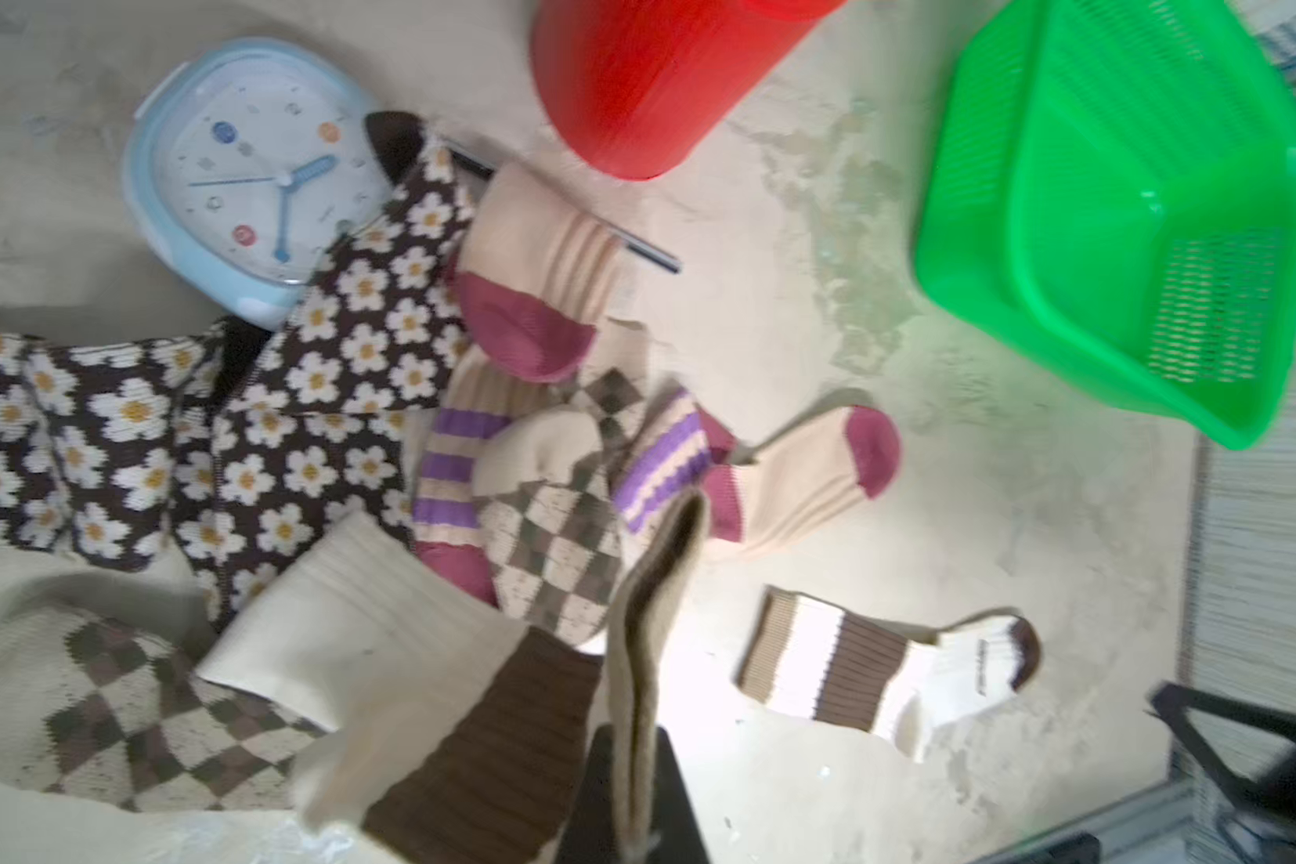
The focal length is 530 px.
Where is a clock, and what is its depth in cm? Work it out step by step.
Position in the image: (247, 171)
Edges: (166, 264), (338, 69)
Size in pixels = √((338 - 166)² + (264 - 69)²) = 260 px
True size ≈ 9.8 cm
Depth = focal length × true size / size in pixels = 530 × 9.8 / 260 = 20.0 cm
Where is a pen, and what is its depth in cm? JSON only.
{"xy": [646, 247], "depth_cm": 29.9}
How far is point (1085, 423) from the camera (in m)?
0.474
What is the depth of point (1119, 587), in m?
0.508
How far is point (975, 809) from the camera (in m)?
0.440
